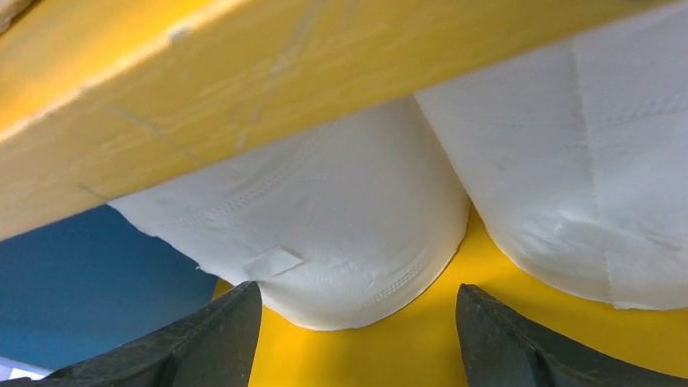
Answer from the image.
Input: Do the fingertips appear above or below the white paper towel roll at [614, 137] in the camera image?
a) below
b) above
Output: a) below
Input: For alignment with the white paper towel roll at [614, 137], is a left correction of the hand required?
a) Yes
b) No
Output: b) No
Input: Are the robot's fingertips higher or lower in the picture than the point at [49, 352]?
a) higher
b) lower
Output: a) higher
